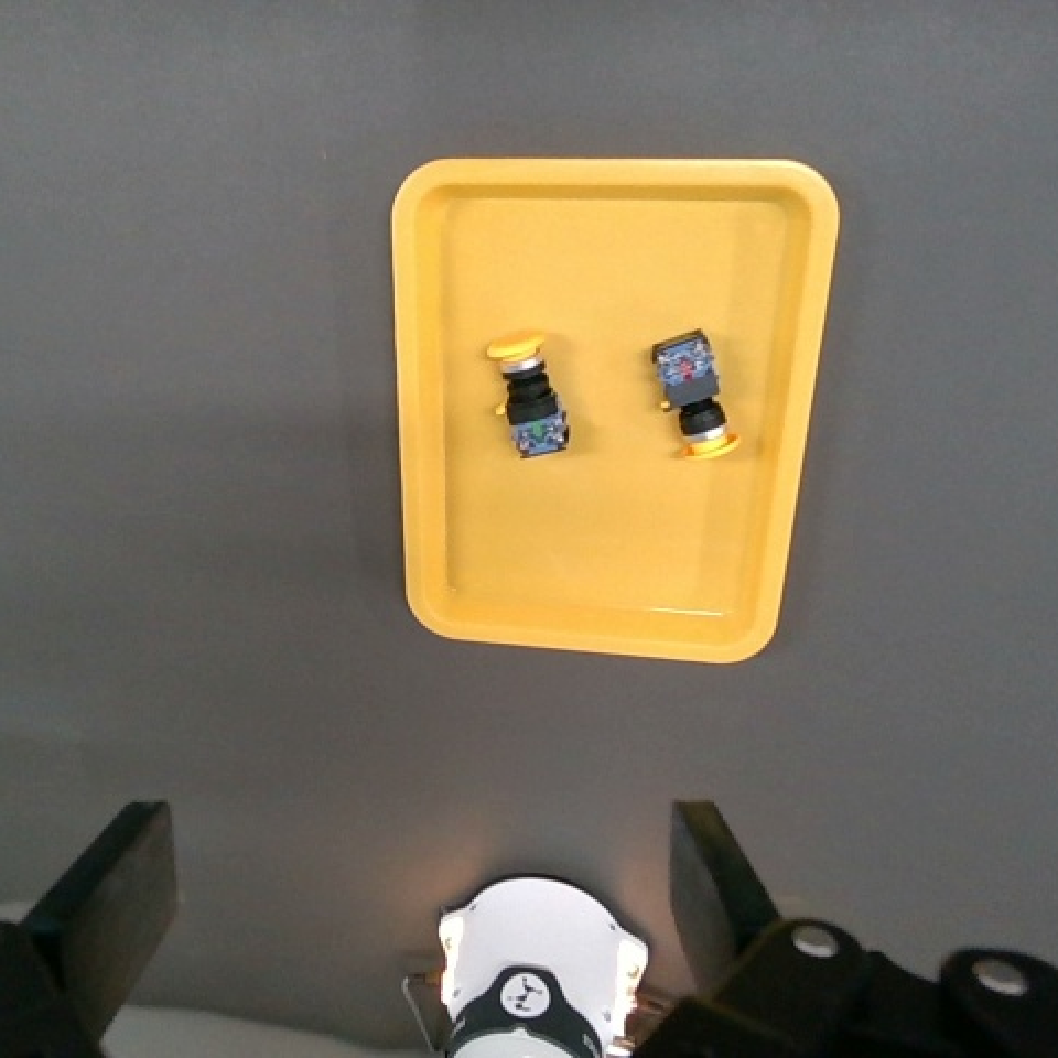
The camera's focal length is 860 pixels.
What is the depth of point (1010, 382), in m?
0.53
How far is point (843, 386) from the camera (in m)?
0.55
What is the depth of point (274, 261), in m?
0.59
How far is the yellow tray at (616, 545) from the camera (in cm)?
58.0
